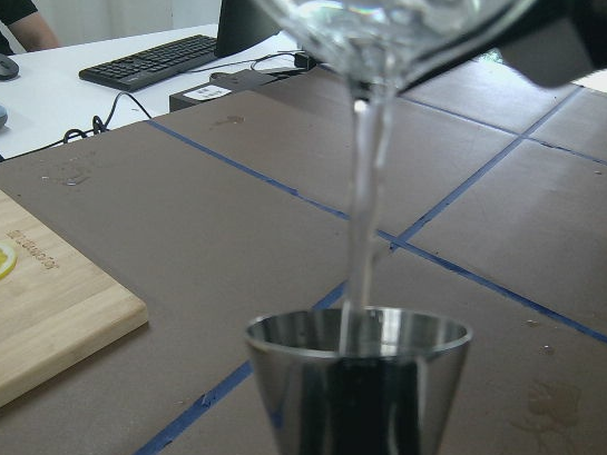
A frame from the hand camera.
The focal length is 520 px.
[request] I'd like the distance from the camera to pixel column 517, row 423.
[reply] 34.6 centimeters
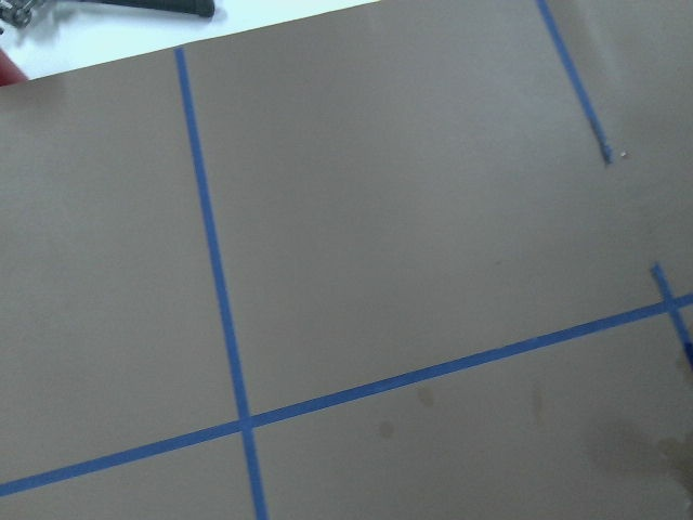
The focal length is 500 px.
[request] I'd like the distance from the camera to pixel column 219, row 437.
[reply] 43.2 centimeters
